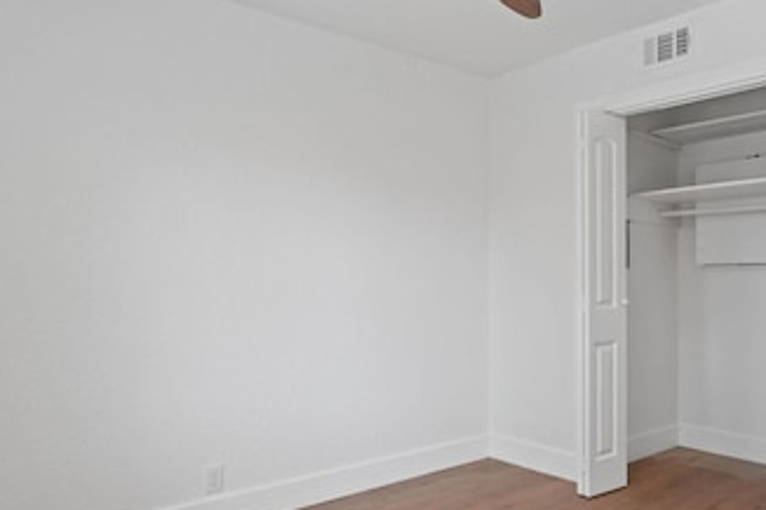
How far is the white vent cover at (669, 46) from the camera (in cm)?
353.5
